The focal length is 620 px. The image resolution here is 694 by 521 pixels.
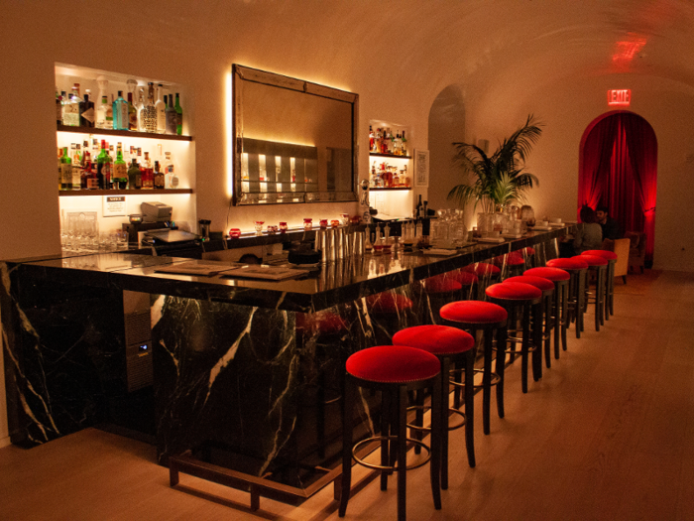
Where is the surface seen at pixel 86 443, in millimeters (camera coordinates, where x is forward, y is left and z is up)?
(3531, 1471, -1031)

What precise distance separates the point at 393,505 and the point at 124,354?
6.33 feet

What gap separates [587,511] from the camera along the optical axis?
275cm

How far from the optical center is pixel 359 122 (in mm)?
6832

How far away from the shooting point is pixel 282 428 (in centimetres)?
272

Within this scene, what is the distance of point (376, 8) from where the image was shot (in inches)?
240

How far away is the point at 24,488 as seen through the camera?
298 centimetres

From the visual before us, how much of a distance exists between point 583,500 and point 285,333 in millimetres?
1557

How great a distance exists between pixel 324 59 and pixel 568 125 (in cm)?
670

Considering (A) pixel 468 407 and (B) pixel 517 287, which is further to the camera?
(B) pixel 517 287

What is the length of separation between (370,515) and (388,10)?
5.05 meters

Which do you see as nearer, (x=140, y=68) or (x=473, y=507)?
(x=473, y=507)

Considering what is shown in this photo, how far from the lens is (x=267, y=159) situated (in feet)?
18.7

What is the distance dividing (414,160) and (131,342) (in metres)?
5.07

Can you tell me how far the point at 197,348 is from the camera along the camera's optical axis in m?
2.94

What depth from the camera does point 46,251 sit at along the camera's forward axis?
12.4ft

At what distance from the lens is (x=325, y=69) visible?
6289mm

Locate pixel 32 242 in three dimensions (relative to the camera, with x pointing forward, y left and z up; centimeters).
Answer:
(370, 186, 11)

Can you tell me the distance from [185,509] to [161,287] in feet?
3.24

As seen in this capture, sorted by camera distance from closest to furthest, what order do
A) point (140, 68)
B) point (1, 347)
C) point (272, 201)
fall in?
point (1, 347), point (140, 68), point (272, 201)

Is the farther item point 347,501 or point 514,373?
point 514,373

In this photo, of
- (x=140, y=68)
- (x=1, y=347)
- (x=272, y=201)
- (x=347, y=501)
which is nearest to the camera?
(x=347, y=501)

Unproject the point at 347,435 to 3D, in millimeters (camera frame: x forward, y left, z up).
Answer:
(2586, -2, -722)
